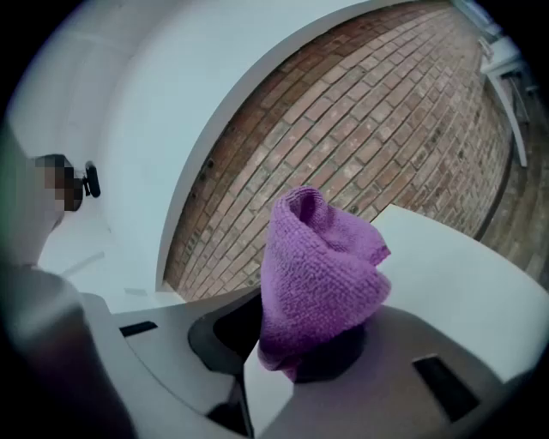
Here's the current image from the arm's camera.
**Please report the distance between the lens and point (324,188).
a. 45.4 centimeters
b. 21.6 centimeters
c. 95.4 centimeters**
a

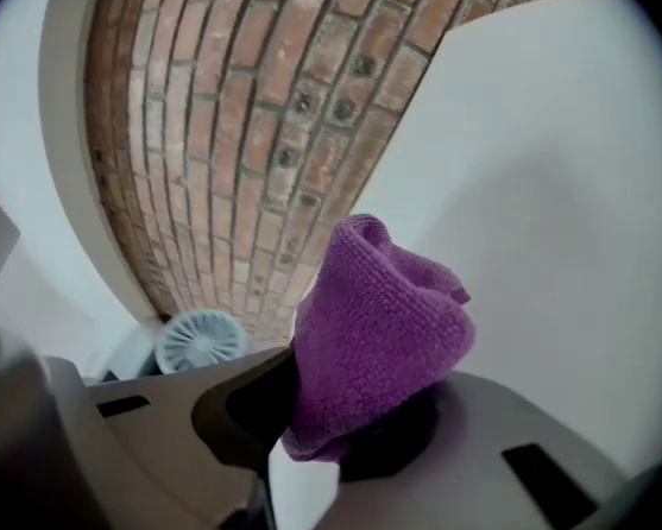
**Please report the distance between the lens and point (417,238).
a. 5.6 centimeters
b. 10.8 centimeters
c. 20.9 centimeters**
c

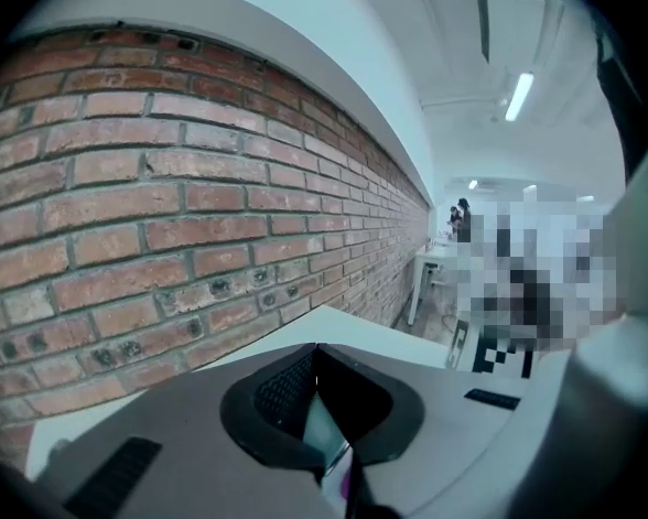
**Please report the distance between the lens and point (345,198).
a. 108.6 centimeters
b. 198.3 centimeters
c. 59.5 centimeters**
c

